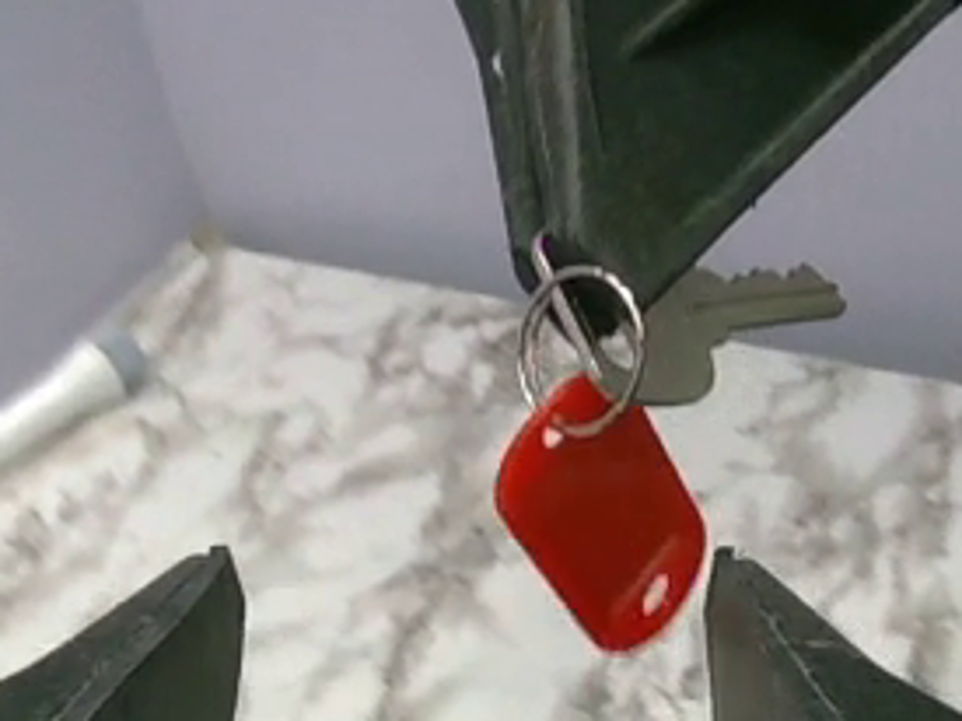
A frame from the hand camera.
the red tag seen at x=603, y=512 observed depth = 15.3cm
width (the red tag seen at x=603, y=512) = 1.9cm
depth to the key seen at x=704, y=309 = 16.5cm
